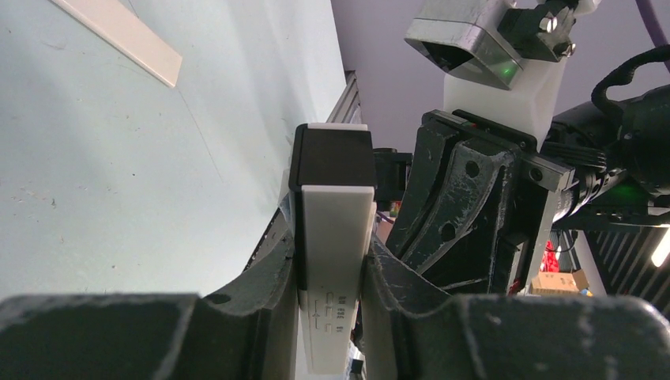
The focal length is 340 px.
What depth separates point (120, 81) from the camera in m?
0.222

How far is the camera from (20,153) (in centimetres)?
17.1

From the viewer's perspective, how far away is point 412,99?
74.4cm

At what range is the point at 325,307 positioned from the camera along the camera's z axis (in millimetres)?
125

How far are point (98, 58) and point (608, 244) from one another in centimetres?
499.4

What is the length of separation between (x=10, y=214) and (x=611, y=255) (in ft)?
16.329

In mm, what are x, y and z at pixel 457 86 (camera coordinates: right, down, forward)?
(62, -53, 175)

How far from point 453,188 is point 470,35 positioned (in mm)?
67

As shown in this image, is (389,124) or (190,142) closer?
(190,142)

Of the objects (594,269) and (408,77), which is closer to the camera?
(408,77)

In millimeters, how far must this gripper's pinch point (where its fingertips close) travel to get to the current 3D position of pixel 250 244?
246

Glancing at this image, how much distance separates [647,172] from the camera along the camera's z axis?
6.70 inches

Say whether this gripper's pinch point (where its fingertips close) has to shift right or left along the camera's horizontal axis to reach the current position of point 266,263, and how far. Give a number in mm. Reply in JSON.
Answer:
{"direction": "left", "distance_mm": 19}

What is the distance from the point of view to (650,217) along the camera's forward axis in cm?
21.8

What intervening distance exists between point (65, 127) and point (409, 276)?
0.210m

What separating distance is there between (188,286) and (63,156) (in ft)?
0.460

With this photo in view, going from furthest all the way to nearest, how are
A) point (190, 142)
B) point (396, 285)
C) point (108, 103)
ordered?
point (190, 142)
point (108, 103)
point (396, 285)

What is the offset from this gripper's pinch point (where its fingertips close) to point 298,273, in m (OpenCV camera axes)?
(-0.011, 0.008, -0.039)

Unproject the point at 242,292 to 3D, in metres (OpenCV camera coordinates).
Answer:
(-0.022, 0.023, 0.077)

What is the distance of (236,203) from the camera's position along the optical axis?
1.138 ft

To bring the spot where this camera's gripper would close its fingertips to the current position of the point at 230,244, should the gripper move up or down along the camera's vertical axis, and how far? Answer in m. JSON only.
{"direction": "down", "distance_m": 0.035}

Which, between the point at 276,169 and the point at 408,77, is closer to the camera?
the point at 276,169

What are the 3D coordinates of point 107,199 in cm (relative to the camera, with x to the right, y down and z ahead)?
(-14.7, 0.6, 21.5)

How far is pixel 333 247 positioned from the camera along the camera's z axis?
0.101 m

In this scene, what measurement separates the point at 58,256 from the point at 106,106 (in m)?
0.094

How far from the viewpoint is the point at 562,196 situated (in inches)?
6.89

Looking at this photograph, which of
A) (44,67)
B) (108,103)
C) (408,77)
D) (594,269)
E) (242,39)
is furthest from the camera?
(594,269)
